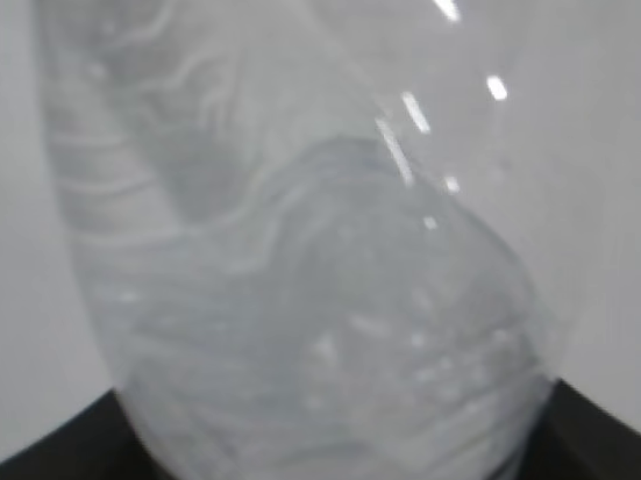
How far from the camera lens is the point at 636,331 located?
13.57 inches

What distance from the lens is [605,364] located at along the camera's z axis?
0.348 metres

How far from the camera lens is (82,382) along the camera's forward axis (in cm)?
35.9

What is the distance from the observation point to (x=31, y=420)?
0.328 meters

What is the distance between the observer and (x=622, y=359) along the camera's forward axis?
346 millimetres

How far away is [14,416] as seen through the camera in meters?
0.321

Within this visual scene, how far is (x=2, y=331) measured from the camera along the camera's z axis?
1.094 feet

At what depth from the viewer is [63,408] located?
34.4cm
